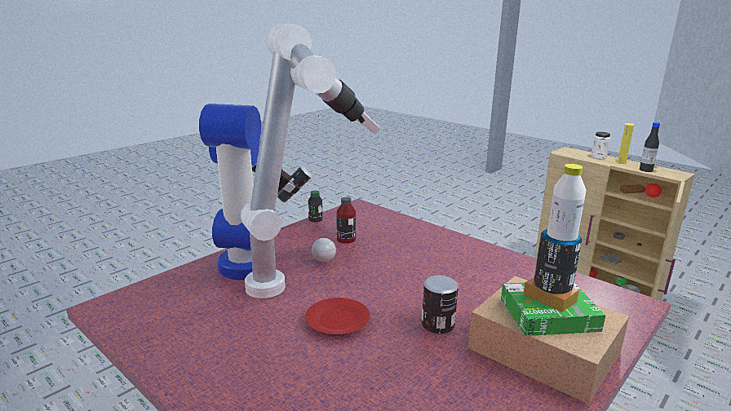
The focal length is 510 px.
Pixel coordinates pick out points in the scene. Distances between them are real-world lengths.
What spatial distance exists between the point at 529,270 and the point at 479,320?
424 millimetres

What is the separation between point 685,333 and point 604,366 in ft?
5.987

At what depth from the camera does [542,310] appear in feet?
3.234

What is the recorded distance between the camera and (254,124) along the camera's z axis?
123.7 centimetres

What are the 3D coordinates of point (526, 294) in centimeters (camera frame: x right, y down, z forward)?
(32.4, 18.0, 103.2)

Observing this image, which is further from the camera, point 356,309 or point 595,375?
point 356,309

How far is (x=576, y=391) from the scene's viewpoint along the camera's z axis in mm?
940

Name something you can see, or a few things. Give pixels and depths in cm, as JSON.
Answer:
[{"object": "box", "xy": [549, 317], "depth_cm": 96.3}, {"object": "bottle", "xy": [346, 222], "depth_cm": 151.5}, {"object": "plate", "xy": [337, 315], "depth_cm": 117.8}]

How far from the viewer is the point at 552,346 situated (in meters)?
0.946

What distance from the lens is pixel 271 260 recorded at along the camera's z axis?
1242 mm

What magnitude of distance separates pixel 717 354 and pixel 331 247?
6.376 feet

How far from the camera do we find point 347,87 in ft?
3.781

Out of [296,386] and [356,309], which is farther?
[356,309]

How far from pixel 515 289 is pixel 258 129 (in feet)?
2.322

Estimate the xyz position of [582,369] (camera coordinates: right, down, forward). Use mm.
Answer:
(388, 295, 920)

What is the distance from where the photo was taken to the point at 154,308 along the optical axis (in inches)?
47.41

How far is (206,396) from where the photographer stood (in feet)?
3.080

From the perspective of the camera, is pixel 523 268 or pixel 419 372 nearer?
pixel 419 372
